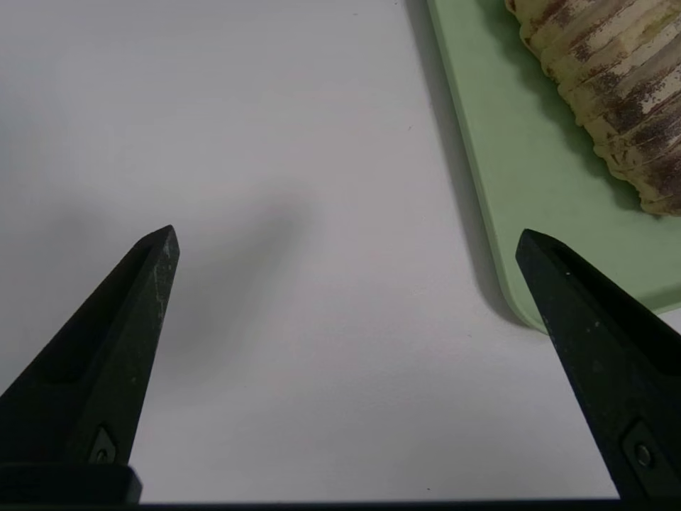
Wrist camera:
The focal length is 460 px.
Input: depth of the point at (533, 123)
A: 40.7in
B: 19.4in
C: 9.2in
Output: C
Input: I want to know how far the point at (415, 255) is from the point at (457, 75).
A: 1.7in
B: 3.6in
Output: B
Input: The point at (181, 413) is how far from the camera?
A: 8.0in
B: 26.8in
C: 14.6in
D: 49.1in
Output: A
Input: Tell me how far into the scene the point at (181, 246) sits, measured from the camera.
A: 4.9in
B: 2.9in
C: 8.1in
D: 1.8in
Output: C
Input: How far is the point at (457, 75) from me, looking through this camera?
A: 2.0in
B: 18.9in
C: 4.2in
D: 8.9in
Output: D
